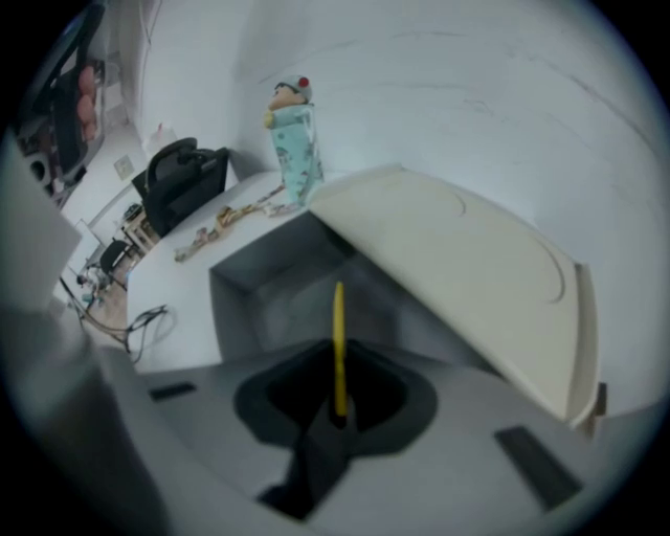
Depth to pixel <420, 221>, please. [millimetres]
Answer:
107
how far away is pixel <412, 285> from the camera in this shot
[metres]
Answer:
0.079
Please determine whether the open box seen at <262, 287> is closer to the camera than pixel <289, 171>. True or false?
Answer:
True.
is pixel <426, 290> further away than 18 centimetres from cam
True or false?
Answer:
False.
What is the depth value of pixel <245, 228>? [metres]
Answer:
0.265
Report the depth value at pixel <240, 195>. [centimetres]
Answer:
40.4
